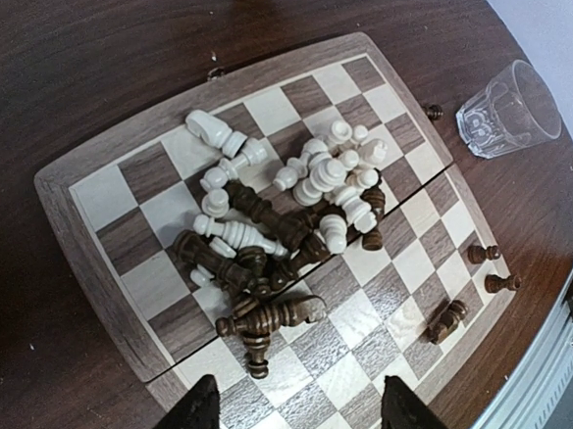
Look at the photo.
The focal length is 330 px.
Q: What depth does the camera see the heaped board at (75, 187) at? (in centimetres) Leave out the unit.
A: 17.1
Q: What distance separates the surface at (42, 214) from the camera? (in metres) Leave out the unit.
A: 0.182
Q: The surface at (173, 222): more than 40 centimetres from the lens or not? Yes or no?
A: No
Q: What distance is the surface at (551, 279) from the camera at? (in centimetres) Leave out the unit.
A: 32.2
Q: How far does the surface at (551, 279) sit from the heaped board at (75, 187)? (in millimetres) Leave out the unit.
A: 498
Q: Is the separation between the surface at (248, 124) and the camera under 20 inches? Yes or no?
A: Yes
